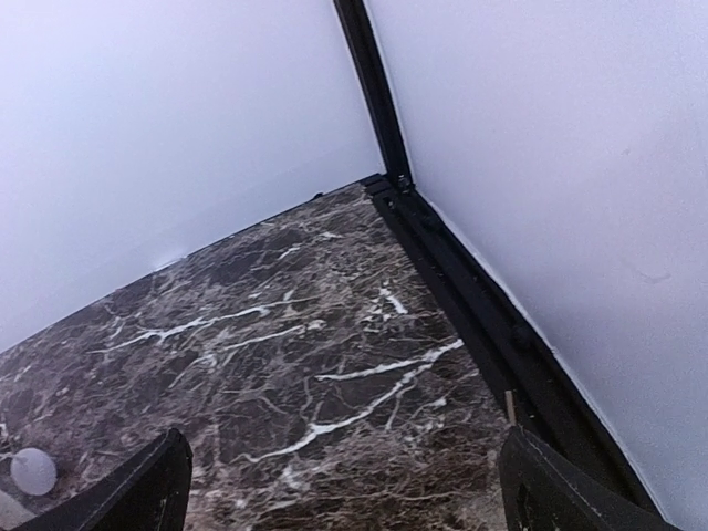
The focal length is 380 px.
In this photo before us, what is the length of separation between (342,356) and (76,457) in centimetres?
30.3

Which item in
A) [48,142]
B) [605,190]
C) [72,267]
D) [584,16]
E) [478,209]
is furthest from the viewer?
[72,267]

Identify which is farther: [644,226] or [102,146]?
[102,146]

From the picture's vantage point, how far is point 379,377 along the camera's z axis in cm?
27.6

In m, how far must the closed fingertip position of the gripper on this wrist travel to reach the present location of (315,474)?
0.17

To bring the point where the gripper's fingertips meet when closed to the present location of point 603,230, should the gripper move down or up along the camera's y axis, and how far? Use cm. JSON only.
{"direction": "up", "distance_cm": 7.2}

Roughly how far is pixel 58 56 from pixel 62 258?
30.7 cm

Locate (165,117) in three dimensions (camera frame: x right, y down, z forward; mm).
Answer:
(-229, -191, 425)

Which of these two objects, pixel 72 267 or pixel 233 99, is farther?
pixel 72 267

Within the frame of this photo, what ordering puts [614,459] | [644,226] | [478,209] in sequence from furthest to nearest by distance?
[478,209] → [614,459] → [644,226]

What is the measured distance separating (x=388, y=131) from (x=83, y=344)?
515mm

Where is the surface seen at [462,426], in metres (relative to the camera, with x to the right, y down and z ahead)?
(0.079, 0.106, 0.227)

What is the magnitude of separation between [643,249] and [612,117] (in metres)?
0.07

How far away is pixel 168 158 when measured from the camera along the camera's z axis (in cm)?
45.7

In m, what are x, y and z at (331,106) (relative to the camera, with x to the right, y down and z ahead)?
(-0.017, -0.212, 0.474)

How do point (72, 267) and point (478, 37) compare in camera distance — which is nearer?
point (478, 37)

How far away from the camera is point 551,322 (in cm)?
27.4

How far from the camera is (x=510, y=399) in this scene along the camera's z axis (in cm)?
23.3

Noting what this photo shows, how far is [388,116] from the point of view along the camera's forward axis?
1.557 ft

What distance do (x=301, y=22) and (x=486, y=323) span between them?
0.40m

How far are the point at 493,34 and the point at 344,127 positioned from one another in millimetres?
316

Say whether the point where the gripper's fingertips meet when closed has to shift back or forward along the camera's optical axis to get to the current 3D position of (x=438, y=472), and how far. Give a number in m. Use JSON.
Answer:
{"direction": "forward", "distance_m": 0.116}

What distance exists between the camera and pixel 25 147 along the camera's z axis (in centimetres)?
38.1

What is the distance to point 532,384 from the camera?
24.6 centimetres

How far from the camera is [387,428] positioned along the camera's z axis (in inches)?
9.59

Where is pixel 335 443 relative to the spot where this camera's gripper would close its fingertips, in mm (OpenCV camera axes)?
(-6, 72, 153)

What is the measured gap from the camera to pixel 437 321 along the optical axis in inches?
11.72
